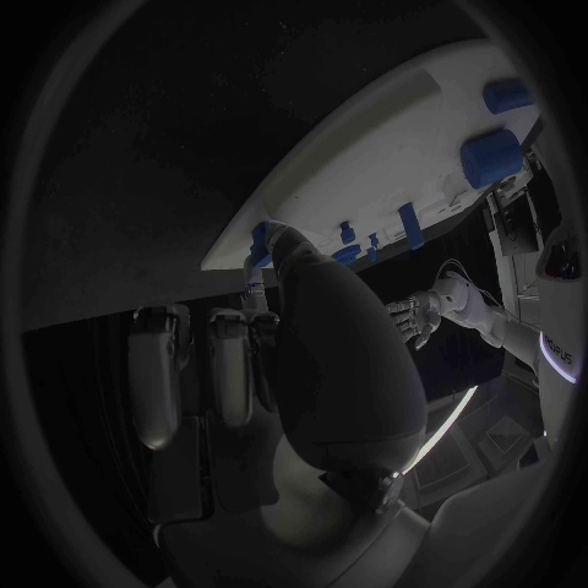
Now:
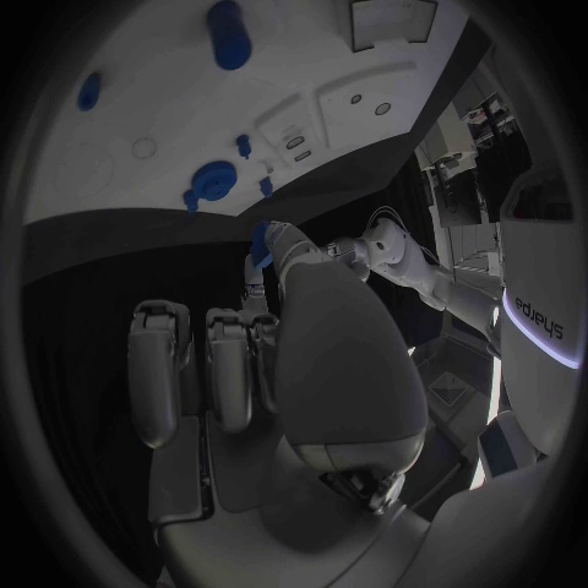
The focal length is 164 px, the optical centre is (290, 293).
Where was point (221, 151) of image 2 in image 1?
[360, 244]
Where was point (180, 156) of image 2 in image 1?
[340, 248]
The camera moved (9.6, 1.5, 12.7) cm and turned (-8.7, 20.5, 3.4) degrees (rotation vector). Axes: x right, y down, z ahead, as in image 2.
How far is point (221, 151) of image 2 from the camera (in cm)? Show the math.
Same point in image 1: (360, 244)
Lens distortion: too large to triangulate
Estimated depth: about 15.0 cm
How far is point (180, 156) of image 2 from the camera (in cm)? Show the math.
Same point in image 1: (340, 248)
Lens distortion: too large to triangulate
Estimated depth: about 12.4 cm
